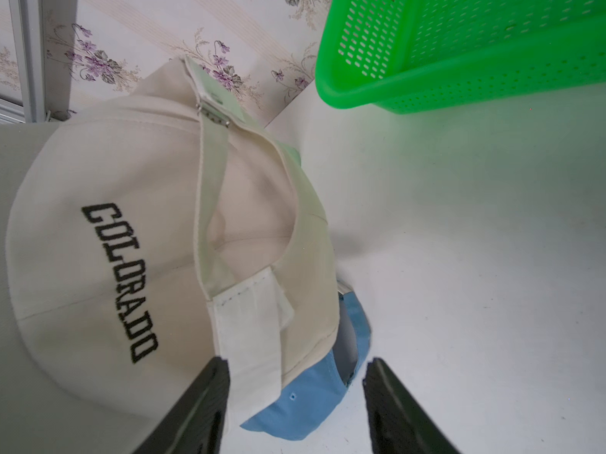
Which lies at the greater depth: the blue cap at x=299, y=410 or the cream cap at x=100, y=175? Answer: The more distant is the blue cap.
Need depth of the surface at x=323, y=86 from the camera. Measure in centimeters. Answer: That's 27 cm.
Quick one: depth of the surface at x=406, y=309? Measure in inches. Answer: Estimated at 10 in.
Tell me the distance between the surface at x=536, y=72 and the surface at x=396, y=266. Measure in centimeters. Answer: I'd say 18 cm.
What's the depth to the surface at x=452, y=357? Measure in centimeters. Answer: I'd estimate 22 cm.
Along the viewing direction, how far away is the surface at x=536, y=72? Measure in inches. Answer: Roughly 7 in from the viewpoint.
